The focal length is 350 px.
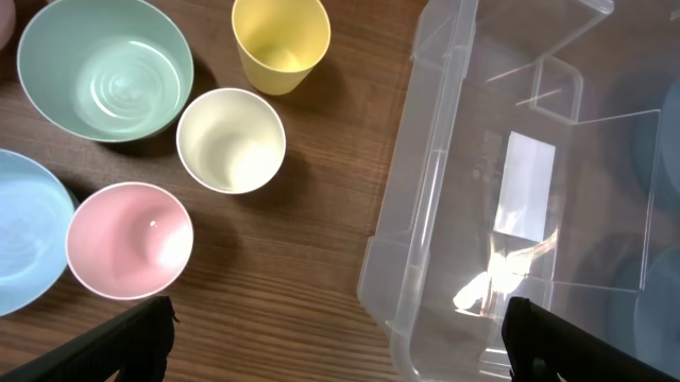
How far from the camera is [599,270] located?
1.433 ft

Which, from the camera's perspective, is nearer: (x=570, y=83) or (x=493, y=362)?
(x=493, y=362)

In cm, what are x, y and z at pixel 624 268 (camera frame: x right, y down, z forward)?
(37.1, 10.1, 44.7)

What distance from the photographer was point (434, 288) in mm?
373

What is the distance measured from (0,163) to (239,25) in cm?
21.2

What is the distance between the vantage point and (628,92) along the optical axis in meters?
0.391

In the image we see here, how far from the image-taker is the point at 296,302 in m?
0.335

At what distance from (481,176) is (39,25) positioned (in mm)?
428

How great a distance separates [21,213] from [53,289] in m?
0.067

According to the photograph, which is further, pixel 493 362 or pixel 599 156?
pixel 599 156

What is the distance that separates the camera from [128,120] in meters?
0.307

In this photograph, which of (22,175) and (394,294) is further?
(22,175)

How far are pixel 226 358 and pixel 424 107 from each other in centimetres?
28.7

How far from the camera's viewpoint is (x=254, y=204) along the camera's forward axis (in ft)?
1.089

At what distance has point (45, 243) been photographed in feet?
0.927

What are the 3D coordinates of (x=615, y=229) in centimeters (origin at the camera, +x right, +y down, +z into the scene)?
(36.2, 5.0, 45.0)

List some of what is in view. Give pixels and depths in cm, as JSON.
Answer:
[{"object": "light blue bowl", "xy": [16, 249], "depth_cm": 27.8}, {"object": "pink cup", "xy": [131, 239], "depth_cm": 29.5}, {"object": "cream cup", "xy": [231, 138], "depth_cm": 32.6}, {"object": "mint bowl", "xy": [106, 69], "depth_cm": 30.5}, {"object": "yellow cup", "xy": [278, 42], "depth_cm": 34.1}]

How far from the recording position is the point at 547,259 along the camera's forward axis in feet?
1.361
